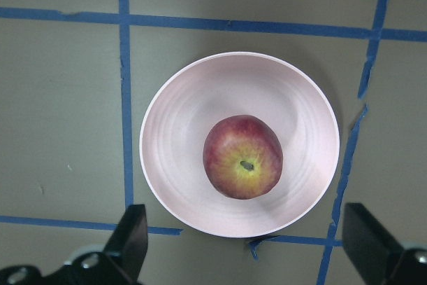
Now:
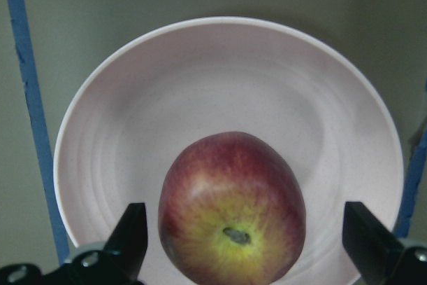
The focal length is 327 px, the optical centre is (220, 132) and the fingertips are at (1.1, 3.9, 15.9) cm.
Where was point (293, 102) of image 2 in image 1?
[281, 100]
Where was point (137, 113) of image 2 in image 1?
[188, 101]
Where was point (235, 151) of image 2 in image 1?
[248, 123]
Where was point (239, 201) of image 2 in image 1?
[249, 146]
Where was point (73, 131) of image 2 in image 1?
[154, 109]
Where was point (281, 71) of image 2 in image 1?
[275, 81]
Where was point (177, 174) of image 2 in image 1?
[216, 133]
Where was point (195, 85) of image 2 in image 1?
[225, 87]
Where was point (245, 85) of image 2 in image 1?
[254, 88]
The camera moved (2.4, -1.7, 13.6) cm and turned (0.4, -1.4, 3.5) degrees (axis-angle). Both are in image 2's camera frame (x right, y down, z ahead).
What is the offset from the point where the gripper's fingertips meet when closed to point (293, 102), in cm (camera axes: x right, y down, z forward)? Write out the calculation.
Same point in image 1: (281, 100)
Lens distortion: small
Without the rotation = (281, 100) rotated by (-0.4, 1.4, -3.5) degrees = (287, 98)
Disparity in x = 287 - 293 = -6 px, too small to triangulate
Depth: about 18.8 cm
Right of the camera = (x - centre x) * depth / focal length = (293 - 220) * 18.8 / 327 = 4.2 cm
Down from the camera = (y - centre y) * depth / focal length = (102 - 132) * 18.8 / 327 = -1.7 cm
From the fingertips = (right, down, depth) - fingertips = (4.2, -1.7, 18.8) - (1.1, 3.9, 15.9) = (3.1, -5.6, 2.9) cm
Would the fingertips close on that exact spot? no
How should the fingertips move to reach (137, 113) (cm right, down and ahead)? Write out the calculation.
Same point in image 1: (188, 101)
Lens distortion: small
Without the rotation = (188, 101) rotated by (-0.4, 1.4, -3.5) degrees = (194, 105)
Disparity in x = 194 - 137 = 57 px
Pixels from centre = 194 - 220 = -26 px
Depth = (focal length * move right - pixels from centre * move ahead) / disparity = (327 * 2.4 - (-26) * 13.6) / 57 = (784.8 - (-353.6)) / 57 = 1138.4 / 57 = 20.0 cm
Right of the camera = (x - centre x) * depth / focal length = (137 - 220) * 20.0 / 327 = -5.1 cm
Down from the camera = (y - centre y) * depth / focal length = (113 - 132) * 20.0 / 327 = -1.2 cm
From the fingertips = (right, down, depth) - fingertips = (-5.1, -1.2, 20.0) - (1.1, 3.9, 15.9) = (-6.2, -5.1, 4.1) cm
Would the fingertips close on that exact spot? no
